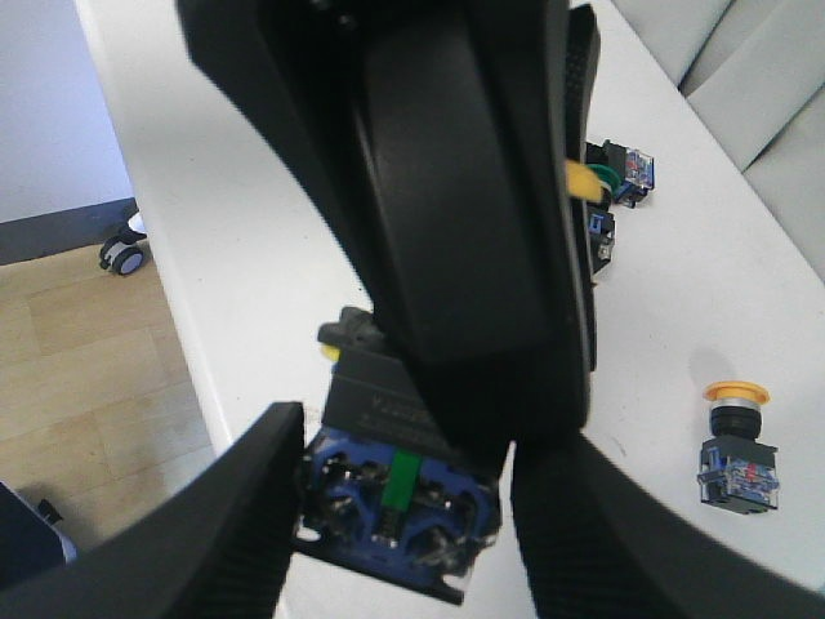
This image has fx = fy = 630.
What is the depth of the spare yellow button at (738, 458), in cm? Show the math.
True span ≈ 8.0 cm
Edge pixels: (738, 382), (738, 512)
Apparent span = 512 − 382 = 130 px
Distance = focal length × true span ÷ apparent span = 630 × 8.0 ÷ 130 = 38.8 cm
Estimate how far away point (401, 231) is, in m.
0.081
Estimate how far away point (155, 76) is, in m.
0.448
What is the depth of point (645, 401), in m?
0.422
